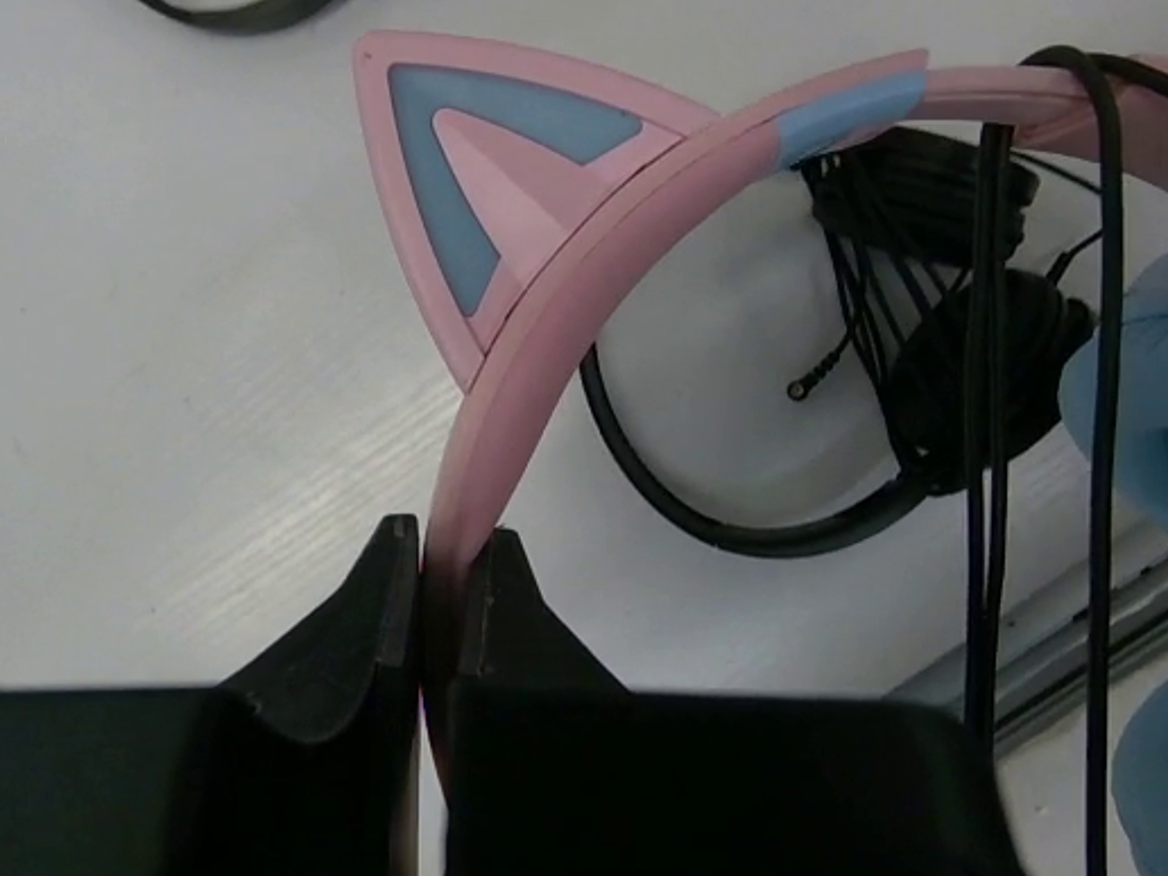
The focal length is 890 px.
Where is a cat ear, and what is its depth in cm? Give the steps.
Location: (499, 141)
Opposite edges: (360, 41), (571, 234)
Span in pixels = √((571 - 360)² + (234 - 41)²) = 286 px
Physical span ≈ 4.1 cm
Distance from the camera = focal length · physical span / span in pixels = 890 · 4.1 / 286 = 12.8 cm
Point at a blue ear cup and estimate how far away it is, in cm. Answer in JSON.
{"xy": [1162, 779], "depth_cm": 15.1}
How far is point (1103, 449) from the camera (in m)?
0.152
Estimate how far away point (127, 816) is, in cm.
3.2
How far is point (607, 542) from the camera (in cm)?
35.3
